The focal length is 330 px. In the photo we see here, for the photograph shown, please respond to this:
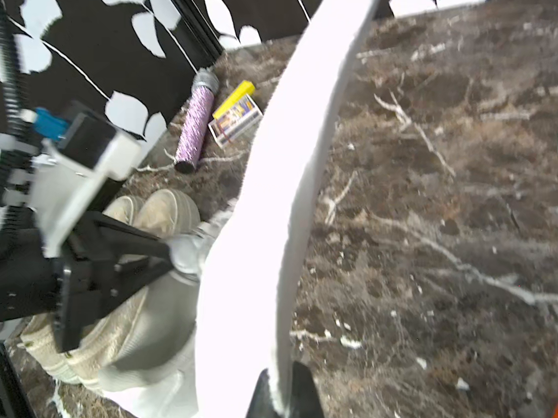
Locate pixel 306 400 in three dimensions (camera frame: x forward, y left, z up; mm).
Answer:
(79, -6, -41)

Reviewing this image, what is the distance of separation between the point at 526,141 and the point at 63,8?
735mm

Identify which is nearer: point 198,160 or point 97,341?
point 97,341

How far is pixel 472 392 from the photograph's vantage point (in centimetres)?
23.5

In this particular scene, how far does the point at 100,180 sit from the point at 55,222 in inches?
1.45

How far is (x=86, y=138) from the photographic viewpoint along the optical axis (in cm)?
20.8

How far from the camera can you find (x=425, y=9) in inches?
19.77

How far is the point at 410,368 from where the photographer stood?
0.261 m

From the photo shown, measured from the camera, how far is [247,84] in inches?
23.96

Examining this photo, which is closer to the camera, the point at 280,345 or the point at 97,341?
the point at 280,345

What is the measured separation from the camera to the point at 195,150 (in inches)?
22.00

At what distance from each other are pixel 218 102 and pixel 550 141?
530 mm

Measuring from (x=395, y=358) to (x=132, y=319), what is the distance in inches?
8.40

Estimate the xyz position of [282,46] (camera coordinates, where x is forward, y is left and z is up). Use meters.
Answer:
(0.659, -0.007, 0.308)

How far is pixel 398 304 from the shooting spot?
0.290 meters

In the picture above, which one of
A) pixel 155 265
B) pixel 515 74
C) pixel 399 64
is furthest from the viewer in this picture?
pixel 399 64

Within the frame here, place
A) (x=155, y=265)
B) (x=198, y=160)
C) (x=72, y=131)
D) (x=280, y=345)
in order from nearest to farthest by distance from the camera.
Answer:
(x=280, y=345)
(x=72, y=131)
(x=155, y=265)
(x=198, y=160)

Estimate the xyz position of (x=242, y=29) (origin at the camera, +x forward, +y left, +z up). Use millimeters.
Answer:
(728, 82, 375)

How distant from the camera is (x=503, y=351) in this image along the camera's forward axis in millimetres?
239

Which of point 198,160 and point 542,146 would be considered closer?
point 542,146

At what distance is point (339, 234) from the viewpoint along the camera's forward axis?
1.166ft

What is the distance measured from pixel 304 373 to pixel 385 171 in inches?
12.27

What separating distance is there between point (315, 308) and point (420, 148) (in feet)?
0.645
